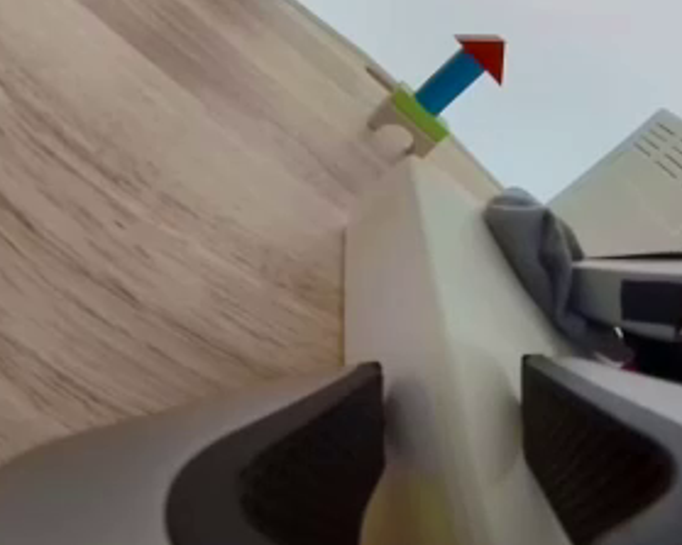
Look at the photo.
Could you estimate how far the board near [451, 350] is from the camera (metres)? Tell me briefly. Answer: The board near [451, 350] has a depth from the camera of 0.11 metres.
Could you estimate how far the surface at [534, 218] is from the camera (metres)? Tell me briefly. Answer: The surface at [534, 218] has a depth from the camera of 0.16 metres.
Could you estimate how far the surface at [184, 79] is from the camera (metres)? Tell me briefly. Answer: The surface at [184, 79] has a depth from the camera of 0.18 metres.
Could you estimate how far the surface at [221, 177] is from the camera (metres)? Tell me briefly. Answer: The surface at [221, 177] has a depth from the camera of 0.17 metres.
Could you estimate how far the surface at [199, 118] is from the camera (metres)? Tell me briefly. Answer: The surface at [199, 118] has a depth from the camera of 0.17 metres.
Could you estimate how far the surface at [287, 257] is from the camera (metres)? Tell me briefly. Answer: The surface at [287, 257] has a depth from the camera of 0.17 metres.
